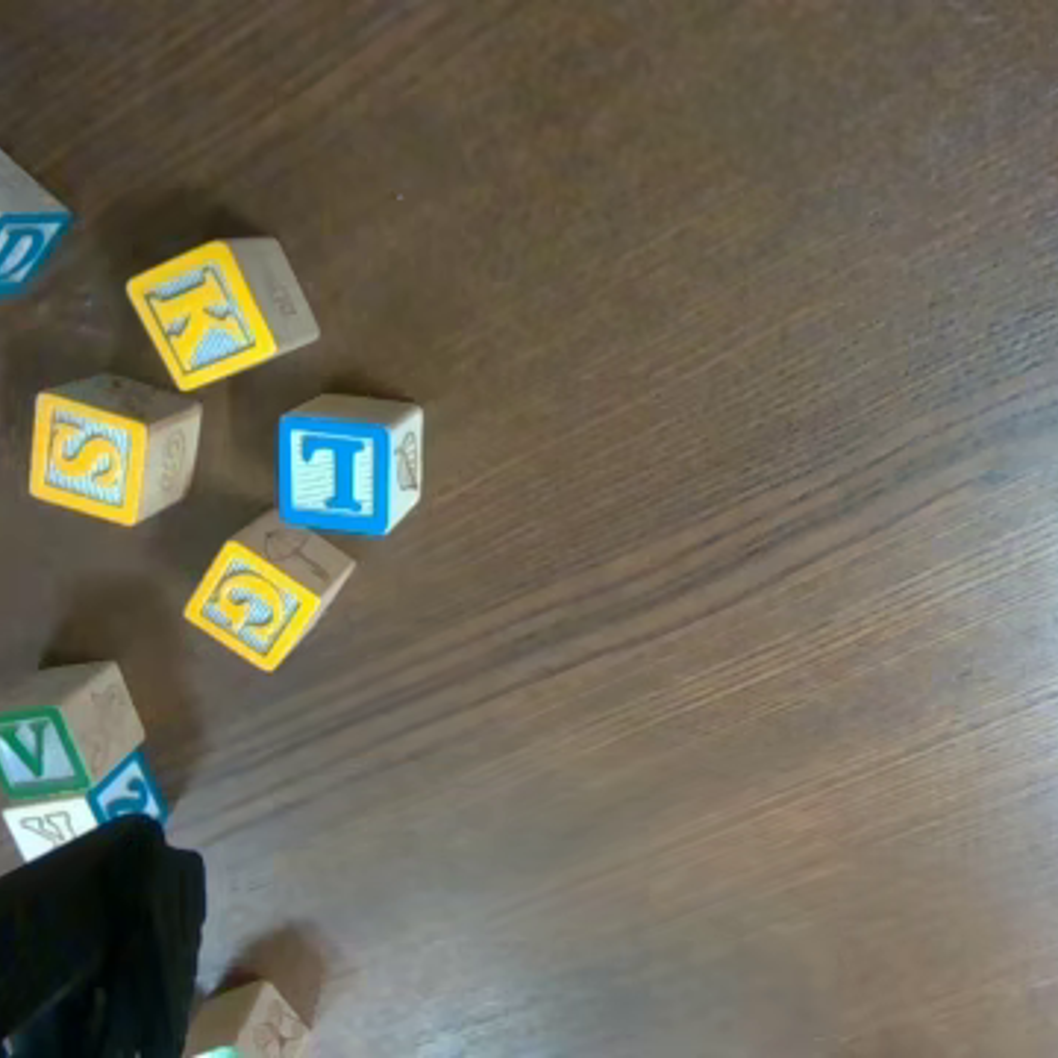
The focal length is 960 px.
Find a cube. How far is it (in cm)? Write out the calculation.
Pixel: (116, 427)
Opposite edges: (96, 515), (129, 381)
Size in the image = √((129 - 96)² + (515 - 381)²) = 138 px
Actual size ≈ 3.9 cm
Distance = focal length · actual size / size in the image = 960 · 3.9 / 138 = 27.1 cm
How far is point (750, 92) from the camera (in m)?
0.245
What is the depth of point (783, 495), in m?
0.279
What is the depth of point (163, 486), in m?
0.271
